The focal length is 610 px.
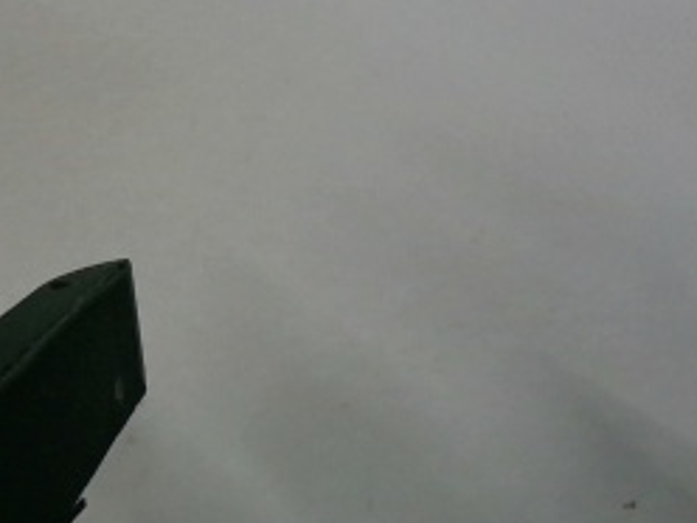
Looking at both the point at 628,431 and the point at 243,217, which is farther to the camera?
the point at 243,217

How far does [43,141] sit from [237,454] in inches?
4.10

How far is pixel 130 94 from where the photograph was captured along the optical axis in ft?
0.573

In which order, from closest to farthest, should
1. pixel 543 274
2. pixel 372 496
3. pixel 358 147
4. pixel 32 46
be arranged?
1. pixel 372 496
2. pixel 543 274
3. pixel 358 147
4. pixel 32 46

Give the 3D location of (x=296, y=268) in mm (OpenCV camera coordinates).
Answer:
(-12, 1, 139)

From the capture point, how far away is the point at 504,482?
11.1 centimetres

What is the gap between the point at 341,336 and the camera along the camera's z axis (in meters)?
0.129

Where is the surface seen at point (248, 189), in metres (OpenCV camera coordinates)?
(-0.025, -0.018, 0.152)

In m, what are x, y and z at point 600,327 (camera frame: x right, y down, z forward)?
(0.053, 0.014, 0.127)

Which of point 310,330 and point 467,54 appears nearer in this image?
point 310,330

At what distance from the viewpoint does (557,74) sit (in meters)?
0.171

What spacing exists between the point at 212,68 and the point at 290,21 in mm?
31

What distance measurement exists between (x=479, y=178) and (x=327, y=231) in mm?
41

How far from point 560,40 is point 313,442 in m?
0.138

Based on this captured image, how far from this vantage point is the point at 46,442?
0.223 ft

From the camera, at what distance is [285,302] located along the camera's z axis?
134mm

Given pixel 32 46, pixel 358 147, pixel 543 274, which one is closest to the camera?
pixel 543 274

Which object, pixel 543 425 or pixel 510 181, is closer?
pixel 543 425

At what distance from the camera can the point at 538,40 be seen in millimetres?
180

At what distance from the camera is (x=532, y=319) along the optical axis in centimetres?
12.9

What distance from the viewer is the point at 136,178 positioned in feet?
0.514

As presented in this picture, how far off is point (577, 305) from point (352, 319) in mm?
48

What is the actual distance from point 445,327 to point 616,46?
0.109 meters
